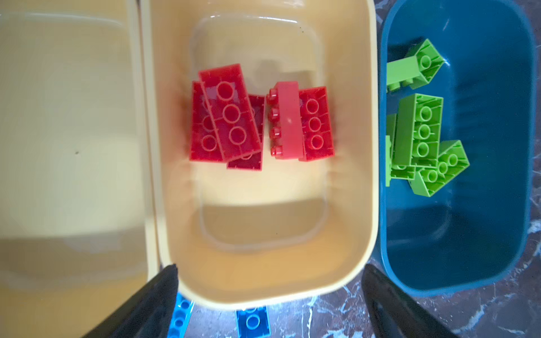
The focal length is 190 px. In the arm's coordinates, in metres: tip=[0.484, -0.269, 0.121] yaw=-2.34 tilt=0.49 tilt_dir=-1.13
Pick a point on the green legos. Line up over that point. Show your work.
Green legos: at (421, 131)
Going straight down, the gripper lands at: (249, 220)
Error right in the picture ≈ 0.168 m
Error up in the picture ≈ 0.083 m
Picture right, in the arm's axes = (cos(yaw), sin(yaw)) = (cos(-2.34), sin(-2.34)) = (-0.696, -0.718)
Picture up, in the arm's axes = (-sin(yaw), cos(yaw)) = (0.718, -0.696)
Move = error right * picture right + error up * picture up = 0.168 * (-0.696, -0.718) + 0.083 * (0.718, -0.696) = (-0.057, -0.178) m
New position = tip + move = (0.484, -0.269) + (-0.057, -0.178) = (0.427, -0.447) m
Distance to move = sqrt((-0.057)^2 + (-0.178)^2) = 0.187 m
Lined up before moving (within 0.02 m)? 0.187 >= 0.02, so no
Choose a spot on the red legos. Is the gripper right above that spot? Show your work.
Red legos: at (228, 114)
Going straight down, the gripper lands at: (249, 220)
Error right in the picture ≈ -0.019 m
Error up in the picture ≈ 0.090 m
Picture right, in the arm's axes = (cos(yaw), sin(yaw)) = (cos(-2.34), sin(-2.34)) = (-0.696, -0.718)
Picture up, in the arm's axes = (-sin(yaw), cos(yaw)) = (0.718, -0.696)
Move = error right * picture right + error up * picture up = -0.019 * (-0.696, -0.718) + 0.090 * (0.718, -0.696) = (0.078, -0.049) m
New position = tip + move = (0.484, -0.269) + (0.078, -0.049) = (0.562, -0.318) m
Distance to move = sqrt(0.078^2 + (-0.049)^2) = 0.092 m
Lined up (within 0.02 m)? 0.092 >= 0.02, so no
